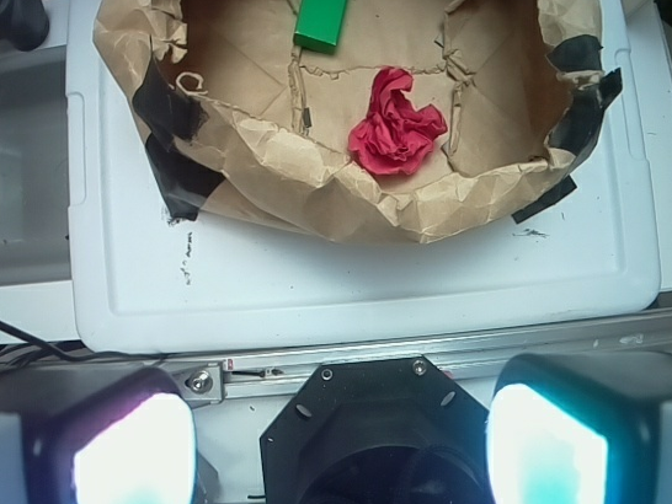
Looking from the camera, how much further away is the spot at pixel 206,62 than the spot at pixel 576,97 in inches? Tell me briefly.
It's 4.3 in deeper.

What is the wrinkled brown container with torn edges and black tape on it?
A paper bag

Estimate how far from the lens the spot at pixel 81,225 is. In inches, please. Tell me briefly.
10.8 in, roughly.

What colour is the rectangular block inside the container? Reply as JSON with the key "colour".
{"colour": "green"}

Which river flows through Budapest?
The Danube flows through Budapest.

How far away from the viewer does the red paper @ 396,123 sit in inches? Tell me briefly.
The depth is 9.8 in.

Which is further off, the spot at pixel 289,381 or the spot at pixel 560,30? Tell me briefly.
It would be the spot at pixel 289,381.

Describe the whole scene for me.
An open, wrinkled brown paper container patched with black tape sits on a white plastic lid, holding a crumpled red piece of paper and a green block. Below it are a metal rail and dark equipment, with two brightly glowing gripper parts at the bottom corners.

